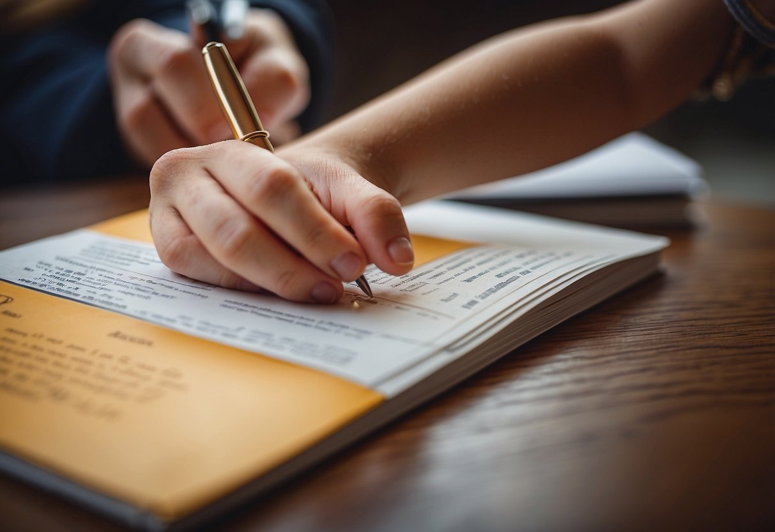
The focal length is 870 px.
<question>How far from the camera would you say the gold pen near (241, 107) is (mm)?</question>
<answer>359 millimeters</answer>
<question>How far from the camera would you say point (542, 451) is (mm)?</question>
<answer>263 millimeters</answer>
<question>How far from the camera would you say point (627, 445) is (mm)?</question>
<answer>266 millimeters</answer>
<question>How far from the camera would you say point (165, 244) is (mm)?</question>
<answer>335 millimeters</answer>
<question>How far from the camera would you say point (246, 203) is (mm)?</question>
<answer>311 millimeters</answer>
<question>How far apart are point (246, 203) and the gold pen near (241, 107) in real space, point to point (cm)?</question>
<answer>6.5 centimeters</answer>
